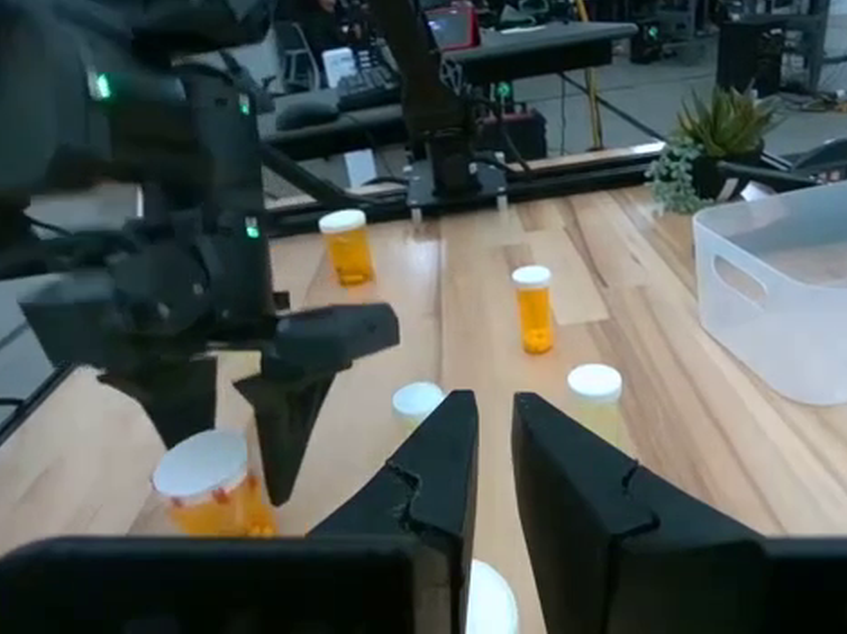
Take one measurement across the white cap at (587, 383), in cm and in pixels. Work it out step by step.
Real span ~ 2.6 cm
Edges: (568, 383), (622, 383)
Span in pixels = 622 - 568 = 54 px
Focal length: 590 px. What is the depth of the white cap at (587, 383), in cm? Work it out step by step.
Depth = focal length * real span / span in pixels = 590 * 2.6 / 54 = 28.4 cm
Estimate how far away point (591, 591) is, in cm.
6.7
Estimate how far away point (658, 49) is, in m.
4.08
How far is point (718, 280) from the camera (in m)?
0.39
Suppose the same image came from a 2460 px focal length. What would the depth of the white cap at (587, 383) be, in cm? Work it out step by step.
Depth = focal length * real span / span in pixels = 2460 * 2.6 / 54 = 118.4 cm
